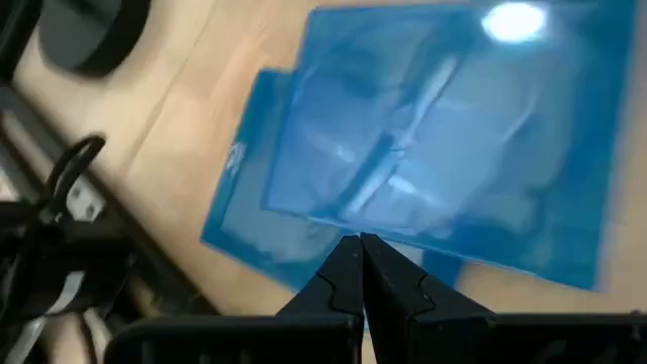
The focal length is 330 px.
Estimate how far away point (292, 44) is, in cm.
26.0
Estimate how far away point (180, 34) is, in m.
0.314
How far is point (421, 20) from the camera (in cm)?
20.1
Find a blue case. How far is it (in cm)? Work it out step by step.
Pixel: (448, 131)
Edges: (291, 98), (612, 145)
Size in the image = √((612 − 291)² + (145 − 98)²) = 324 px
Actual size ≈ 18.5 cm
Depth = focal length × actual size / size in the image = 330 × 18.5 / 324 = 18.8 cm
